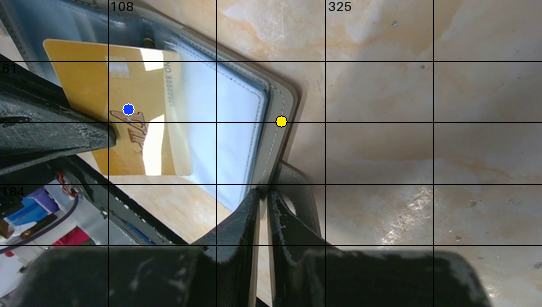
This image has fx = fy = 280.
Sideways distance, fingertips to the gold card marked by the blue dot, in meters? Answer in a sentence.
Seen from the wrist camera, the gold card marked by the blue dot is offset from the fingertips by 0.067 meters left.
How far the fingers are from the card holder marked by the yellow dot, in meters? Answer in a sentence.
The gap between the jaw tips and the card holder marked by the yellow dot is about 0.053 meters.
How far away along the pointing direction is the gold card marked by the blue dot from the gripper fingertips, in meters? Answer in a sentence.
The gripper's remaining advance to be level with the gold card marked by the blue dot is 0.025 meters.
